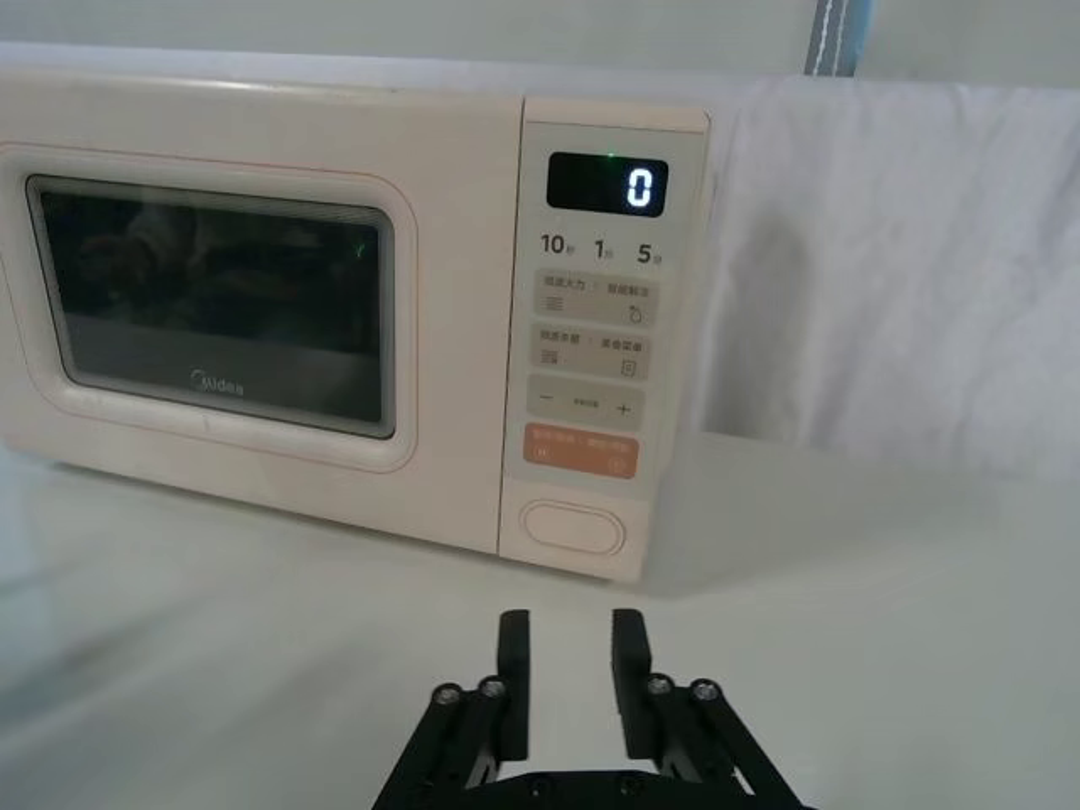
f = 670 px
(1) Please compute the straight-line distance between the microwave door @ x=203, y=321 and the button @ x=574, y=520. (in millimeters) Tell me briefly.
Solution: The segment joining the microwave door @ x=203, y=321 and the button @ x=574, y=520 has a length of 236 millimeters.
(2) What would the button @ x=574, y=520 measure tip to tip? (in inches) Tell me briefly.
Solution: At its longest, the button @ x=574, y=520 measures roughly 2.2 inches.
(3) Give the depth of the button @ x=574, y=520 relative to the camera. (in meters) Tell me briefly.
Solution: Looking through the camera, the button @ x=574, y=520 is about 0.356 meters away.
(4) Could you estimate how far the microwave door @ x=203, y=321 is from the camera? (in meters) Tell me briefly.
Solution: The microwave door @ x=203, y=321 sits 0.373 meters from the camera.
